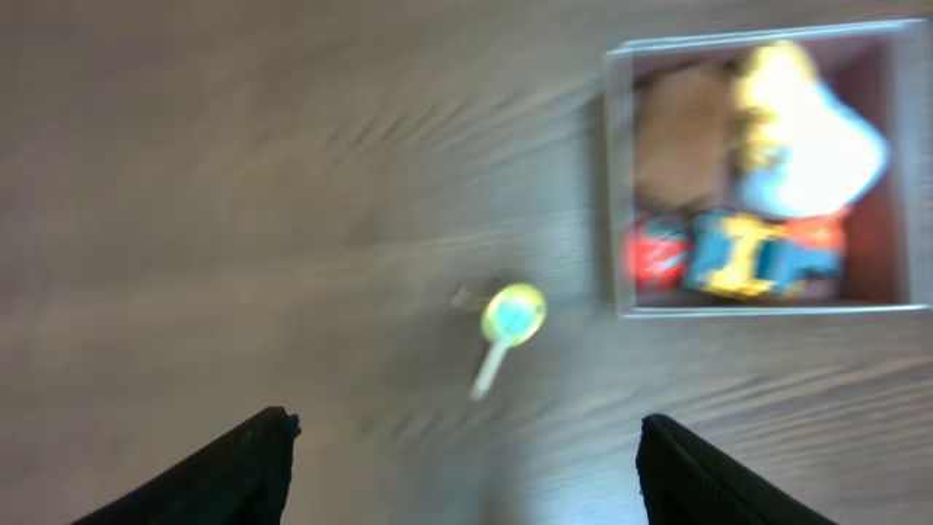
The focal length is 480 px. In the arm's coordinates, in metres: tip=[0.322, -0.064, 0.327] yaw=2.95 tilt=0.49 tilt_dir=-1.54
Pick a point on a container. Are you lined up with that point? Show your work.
Container: pixel (869, 53)
Going straight down, the gripper lands at: (509, 310)
Gap right in the picture ≈ 0.256 m
Gap up in the picture ≈ 0.192 m
Picture right, in the arm's axes = (cos(yaw), sin(yaw)) = (cos(2.95), sin(2.95)) = (-0.982, 0.190)
Picture up, in the arm's axes = (-sin(yaw), cos(yaw)) = (-0.190, -0.982)
Move = gap right × picture right + gap up × picture up = 0.256 × (-0.982, 0.190) + 0.192 × (-0.190, -0.982) = (-0.288, -0.140) m
Goal = tip + move = (0.322, -0.064) + (-0.288, -0.140) = (0.034, -0.204) m
Distance to move = √((-0.288)² + (-0.140)²) = 0.320 m
Lined up (within 0.02 m)? 0.320 ≥ 0.02, so no
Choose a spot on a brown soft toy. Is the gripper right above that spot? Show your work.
Brown soft toy: pixel (685, 107)
Going straight down, the gripper lands at: (509, 310)
Gap right in the picture ≈ 0.126 m
Gap up in the picture ≈ 0.152 m
Picture right, in the arm's axes = (cos(yaw), sin(yaw)) = (cos(2.95), sin(2.95)) = (-0.982, 0.190)
Picture up, in the arm's axes = (-sin(yaw), cos(yaw)) = (-0.190, -0.982)
Move = gap right × picture right + gap up × picture up = 0.126 × (-0.982, 0.190) + 0.152 × (-0.190, -0.982) = (-0.153, -0.125) m
Goal = tip + move = (0.322, -0.064) + (-0.153, -0.125) = (0.169, -0.189) m
Distance to move = √((-0.153)² + (-0.125)²) = 0.198 m
Lined up (within 0.02 m)? 0.198 ≥ 0.02, so no
